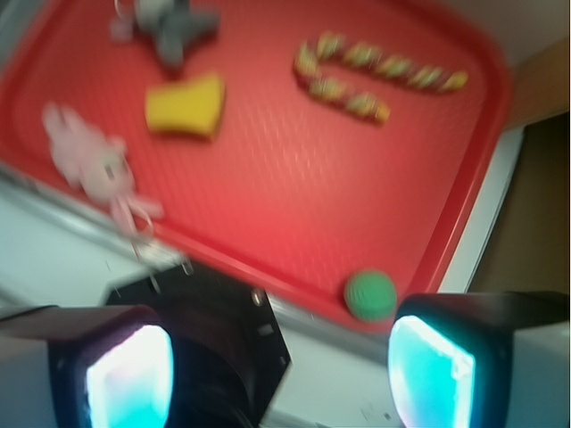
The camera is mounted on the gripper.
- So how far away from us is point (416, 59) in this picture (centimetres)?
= 26.7
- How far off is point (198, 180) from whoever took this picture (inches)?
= 9.6
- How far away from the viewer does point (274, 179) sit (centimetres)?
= 25.1
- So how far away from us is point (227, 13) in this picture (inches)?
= 9.8
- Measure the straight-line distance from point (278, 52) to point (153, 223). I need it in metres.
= 0.180
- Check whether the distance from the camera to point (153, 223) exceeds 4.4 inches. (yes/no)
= Yes
